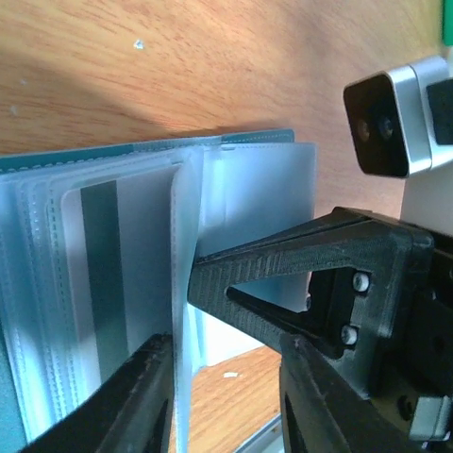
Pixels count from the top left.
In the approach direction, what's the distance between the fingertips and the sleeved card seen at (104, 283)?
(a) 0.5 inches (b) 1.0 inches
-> (b) 1.0 inches
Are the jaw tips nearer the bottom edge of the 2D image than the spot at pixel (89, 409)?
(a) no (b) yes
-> (a) no
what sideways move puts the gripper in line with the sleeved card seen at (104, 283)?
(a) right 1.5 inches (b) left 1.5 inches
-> (b) left 1.5 inches
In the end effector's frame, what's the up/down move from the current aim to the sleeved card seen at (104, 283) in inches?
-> up 0.2 inches
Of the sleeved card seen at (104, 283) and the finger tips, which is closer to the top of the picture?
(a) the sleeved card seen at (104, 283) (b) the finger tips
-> (a) the sleeved card seen at (104, 283)
